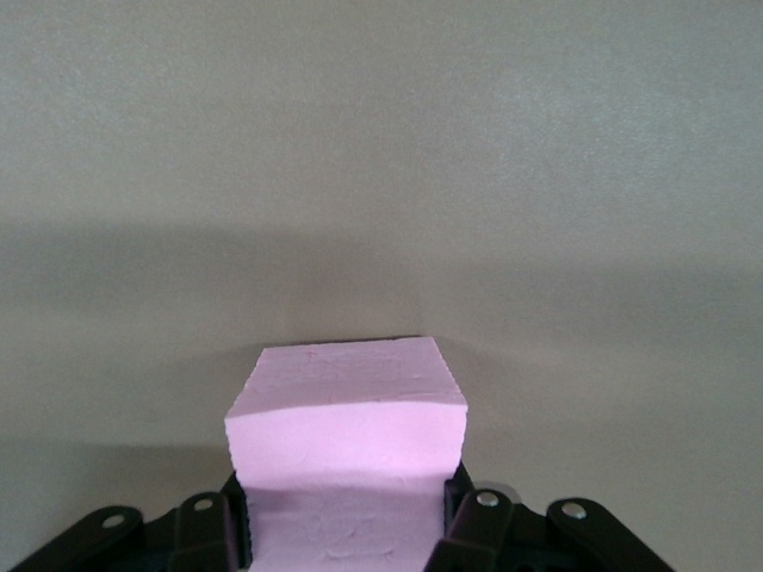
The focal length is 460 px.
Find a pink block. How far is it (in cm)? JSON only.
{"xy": [346, 431], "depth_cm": 11.6}
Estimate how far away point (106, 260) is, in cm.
17.1
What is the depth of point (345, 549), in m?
0.120
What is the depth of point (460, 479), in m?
0.125
